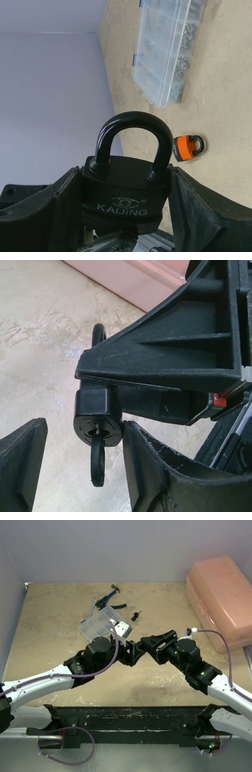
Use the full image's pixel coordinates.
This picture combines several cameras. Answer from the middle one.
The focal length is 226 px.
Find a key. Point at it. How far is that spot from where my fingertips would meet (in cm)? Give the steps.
Where the fingertips would meet: at (83, 425), depth ≈ 14.8 cm
Key: at (97, 462), depth ≈ 12.6 cm
Ahead = object depth − fingertip depth = 12.6 − 14.8 = -2.2 cm
Right of the fingertips ≈ 0.9 cm
Down from the fingertips ≈ 1.7 cm
Straight-line distance = √(ahead² + right² + down²) = √((-2.2)² + 0.9² + 1.7²) = 2.9 cm
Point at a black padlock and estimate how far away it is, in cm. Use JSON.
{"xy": [97, 417], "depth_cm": 12.1}
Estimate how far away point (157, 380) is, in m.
0.12
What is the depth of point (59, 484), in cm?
31.2
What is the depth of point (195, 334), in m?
0.13
